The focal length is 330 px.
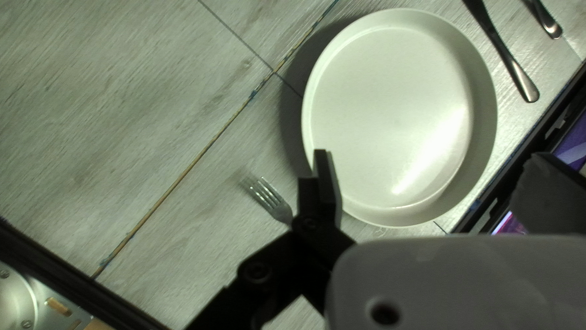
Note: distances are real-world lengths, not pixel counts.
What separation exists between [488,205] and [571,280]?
426 mm

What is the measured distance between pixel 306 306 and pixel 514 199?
11.82 inches

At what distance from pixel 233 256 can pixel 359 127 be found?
208 millimetres

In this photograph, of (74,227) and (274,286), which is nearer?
(274,286)

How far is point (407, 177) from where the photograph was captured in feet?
1.340

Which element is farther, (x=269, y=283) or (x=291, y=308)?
(x=291, y=308)

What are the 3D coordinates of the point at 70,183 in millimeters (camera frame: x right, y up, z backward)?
(-220, -19, -329)

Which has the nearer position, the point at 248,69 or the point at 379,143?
the point at 248,69

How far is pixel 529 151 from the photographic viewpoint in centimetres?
45.0

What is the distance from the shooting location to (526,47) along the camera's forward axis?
43.5 cm

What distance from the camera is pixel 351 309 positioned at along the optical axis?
67 mm

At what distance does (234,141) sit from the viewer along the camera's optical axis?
1.183 ft

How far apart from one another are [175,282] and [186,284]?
1.2 cm

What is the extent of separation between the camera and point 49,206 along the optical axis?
326 millimetres

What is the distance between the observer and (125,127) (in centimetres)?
33.5

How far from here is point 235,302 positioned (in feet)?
0.296

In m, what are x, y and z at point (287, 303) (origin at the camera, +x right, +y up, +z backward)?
(-0.001, -0.044, -0.105)

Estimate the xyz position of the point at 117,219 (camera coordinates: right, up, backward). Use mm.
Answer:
(-179, -56, -341)

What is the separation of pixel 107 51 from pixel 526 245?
36.8 cm

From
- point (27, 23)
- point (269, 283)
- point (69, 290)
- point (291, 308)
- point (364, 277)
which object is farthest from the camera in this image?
point (291, 308)

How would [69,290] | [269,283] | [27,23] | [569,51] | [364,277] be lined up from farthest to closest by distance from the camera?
[569,51]
[69,290]
[27,23]
[269,283]
[364,277]

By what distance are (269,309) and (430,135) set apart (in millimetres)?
372

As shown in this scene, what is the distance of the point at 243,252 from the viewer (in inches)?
14.67
